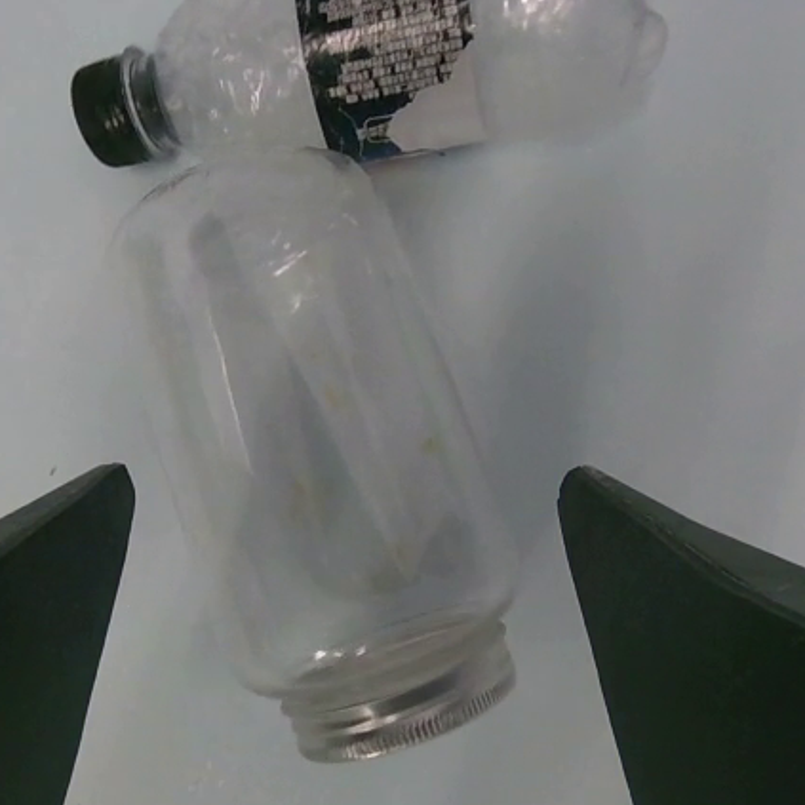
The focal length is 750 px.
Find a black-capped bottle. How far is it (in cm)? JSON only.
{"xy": [379, 40], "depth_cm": 17.6}
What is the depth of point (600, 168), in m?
0.22
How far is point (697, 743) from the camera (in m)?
0.09
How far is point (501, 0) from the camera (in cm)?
17.3
